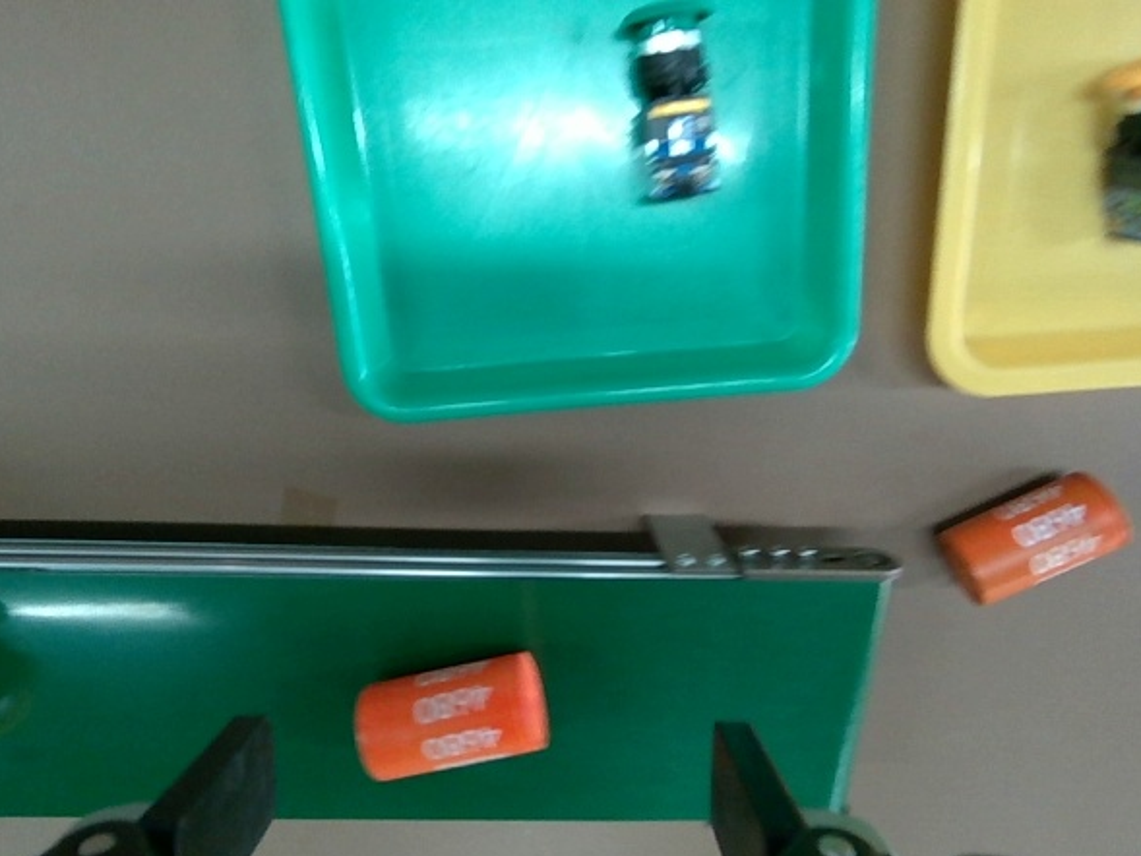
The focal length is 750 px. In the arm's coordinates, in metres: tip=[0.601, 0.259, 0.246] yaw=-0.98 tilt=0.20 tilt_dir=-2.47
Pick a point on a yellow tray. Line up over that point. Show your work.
Yellow tray: at (1045, 305)
Spot straight below the gripper: (515, 433)
Error right in the image ≈ 0.275 m
Error up in the image ≈ 0.065 m
Image right, in the arm's axes = (cos(yaw), sin(yaw)) = (cos(-0.98), sin(-0.98)) = (0.557, -0.830)
Image up, in the arm's axes = (-sin(yaw), cos(yaw)) = (0.830, 0.557)
Move = error right × image right + error up × image up = 0.275 × (0.557, -0.830) + 0.065 × (0.830, 0.557) = (0.207, -0.192) m
New position = tip + move = (0.601, 0.259) + (0.207, -0.192) = (0.808, 0.067) m
Length of the move = √(0.207² + (-0.192)²) = 0.282 m
Already lined up (within 0.02 m)? 0.282 ≥ 0.02, so no
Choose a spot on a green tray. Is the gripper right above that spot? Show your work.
Green tray: at (508, 279)
Spot straight below the gripper: (515, 433)
Error right in the image ≈ -0.001 m
Error up in the image ≈ 0.080 m
Image right, in the arm's axes = (cos(yaw), sin(yaw)) = (cos(-0.98), sin(-0.98)) = (0.557, -0.830)
Image up, in the arm's axes = (-sin(yaw), cos(yaw)) = (0.830, 0.557)
Move = error right × image right + error up × image up = -0.001 × (0.557, -0.830) + 0.080 × (0.830, 0.557) = (0.066, 0.045) m
New position = tip + move = (0.601, 0.259) + (0.066, 0.045) = (0.667, 0.304) m
Length of the move = √(0.066² + 0.045²) = 0.080 m
Lined up (within 0.02 m)? 0.080 ≥ 0.02, so no
